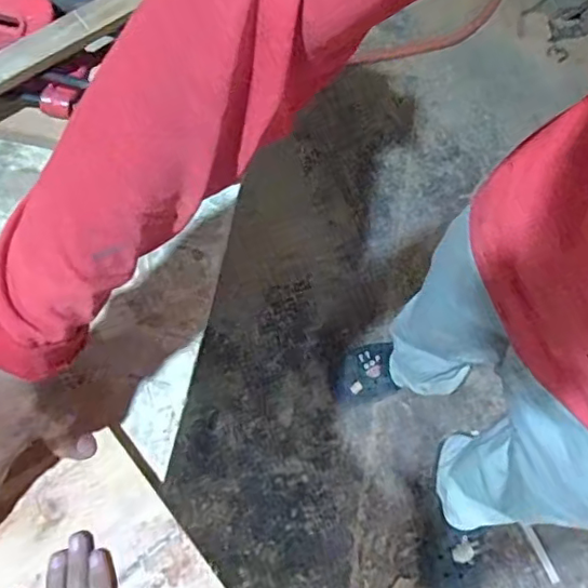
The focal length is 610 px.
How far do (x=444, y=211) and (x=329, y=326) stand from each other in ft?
1.389

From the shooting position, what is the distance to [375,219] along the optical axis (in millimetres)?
1488

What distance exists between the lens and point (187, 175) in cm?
30.9

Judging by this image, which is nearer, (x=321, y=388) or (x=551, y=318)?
(x=551, y=318)

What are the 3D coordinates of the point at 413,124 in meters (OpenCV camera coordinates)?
(0.311, -0.446, 1.550)

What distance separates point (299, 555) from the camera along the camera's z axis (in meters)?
1.291

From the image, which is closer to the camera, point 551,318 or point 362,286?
point 551,318

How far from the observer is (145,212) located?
1.047 feet

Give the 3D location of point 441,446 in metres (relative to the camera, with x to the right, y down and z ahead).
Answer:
(0.311, 0.312, 1.354)

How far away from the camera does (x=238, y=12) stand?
0.244 m

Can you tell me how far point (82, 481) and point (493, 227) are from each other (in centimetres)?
40.9

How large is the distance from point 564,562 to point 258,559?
0.613 meters

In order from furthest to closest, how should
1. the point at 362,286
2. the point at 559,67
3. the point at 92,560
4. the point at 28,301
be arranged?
the point at 559,67, the point at 362,286, the point at 92,560, the point at 28,301

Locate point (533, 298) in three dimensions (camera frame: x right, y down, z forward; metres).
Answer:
(0.190, 0.001, 0.493)

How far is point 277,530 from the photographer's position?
1.293 meters

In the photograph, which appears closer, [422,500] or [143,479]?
[143,479]

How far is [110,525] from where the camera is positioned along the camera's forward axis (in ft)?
1.576

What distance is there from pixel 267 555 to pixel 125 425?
86.2 cm

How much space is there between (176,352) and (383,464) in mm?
914

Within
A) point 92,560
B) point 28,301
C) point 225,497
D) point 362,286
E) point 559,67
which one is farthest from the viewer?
point 559,67

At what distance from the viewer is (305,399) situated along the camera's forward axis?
1364mm

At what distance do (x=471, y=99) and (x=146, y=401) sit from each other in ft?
4.429

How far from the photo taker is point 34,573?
1.528 feet
